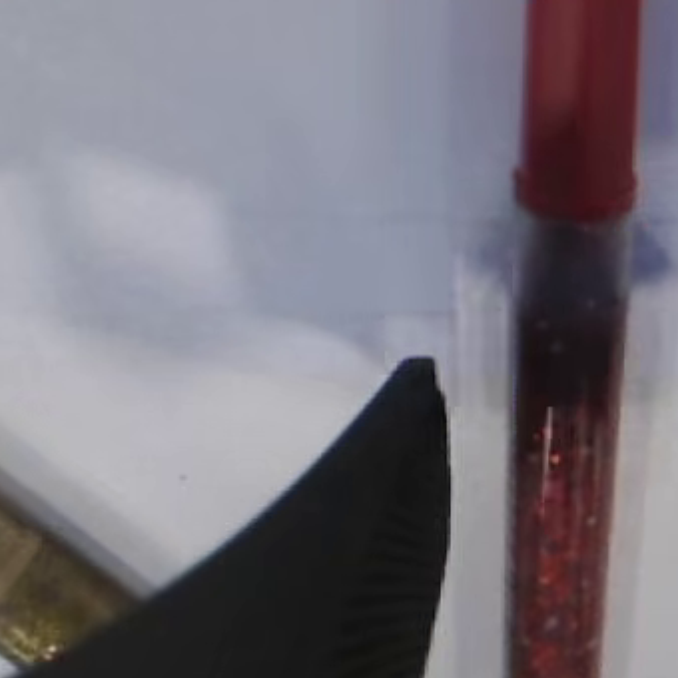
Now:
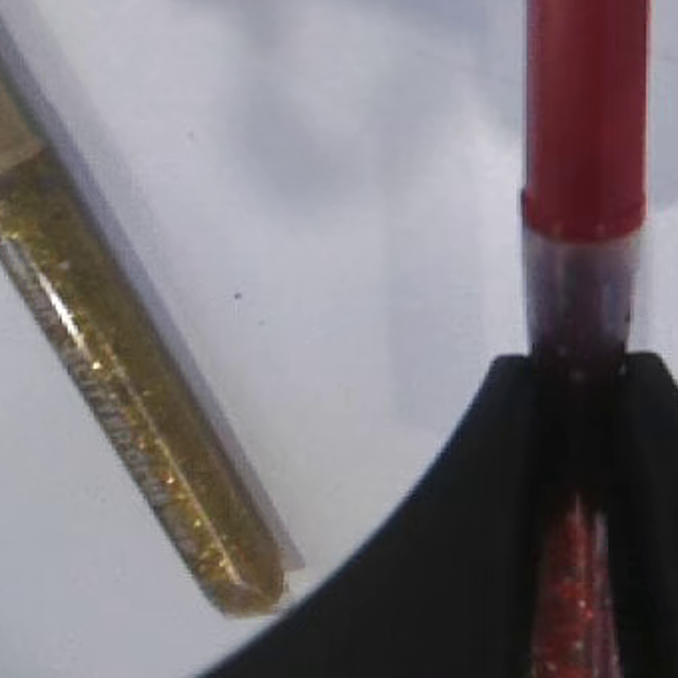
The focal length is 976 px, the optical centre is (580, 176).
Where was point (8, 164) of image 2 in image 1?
[6, 584]
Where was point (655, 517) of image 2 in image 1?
on the gripper
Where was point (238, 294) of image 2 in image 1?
hidden
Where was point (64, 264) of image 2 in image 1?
hidden
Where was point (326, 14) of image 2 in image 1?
[258, 315]
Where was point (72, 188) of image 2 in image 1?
[87, 570]
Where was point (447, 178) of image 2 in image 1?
[463, 431]
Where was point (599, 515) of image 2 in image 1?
moved
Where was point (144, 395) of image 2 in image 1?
out of view
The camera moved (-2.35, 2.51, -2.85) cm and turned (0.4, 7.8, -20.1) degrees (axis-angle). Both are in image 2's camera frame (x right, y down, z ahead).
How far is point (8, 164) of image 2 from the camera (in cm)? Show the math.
Same point in image 1: (6, 584)
Lens distortion: too large to triangulate
Depth by eye ≈ 15.1 cm
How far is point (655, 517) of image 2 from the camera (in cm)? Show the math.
Same point in image 1: it moves with the camera, so can't triangulate
Depth by eye ≈ 8.3 cm
